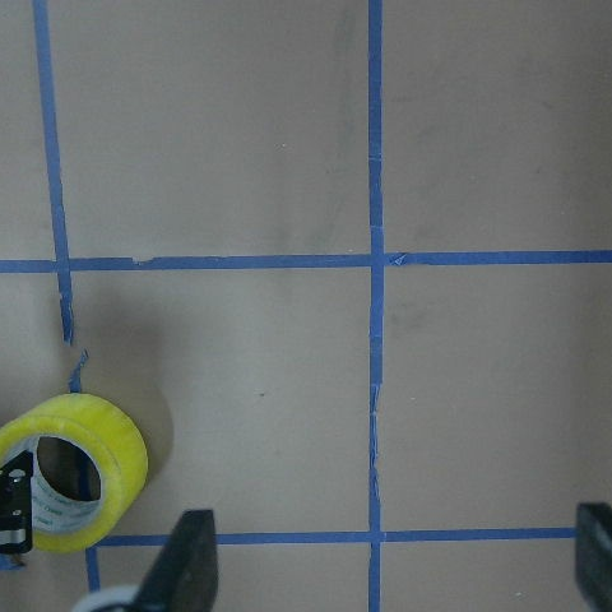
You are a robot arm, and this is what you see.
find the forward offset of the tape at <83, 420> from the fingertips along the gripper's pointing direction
about 28.6 cm
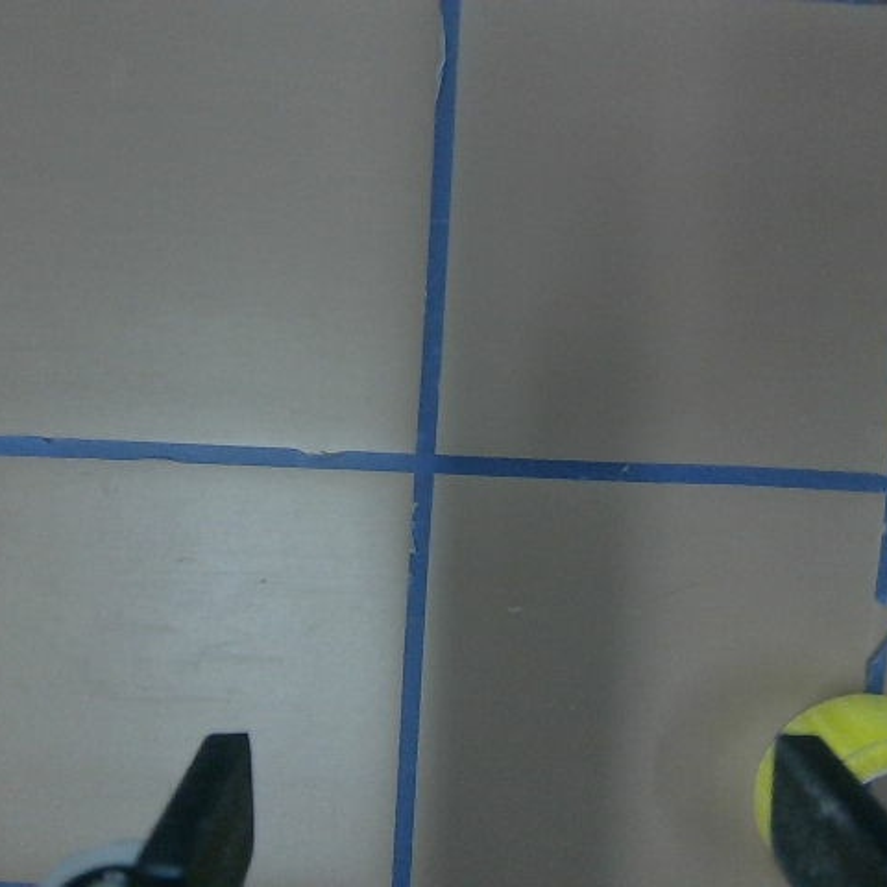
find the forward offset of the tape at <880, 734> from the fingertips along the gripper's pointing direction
about 23.8 cm
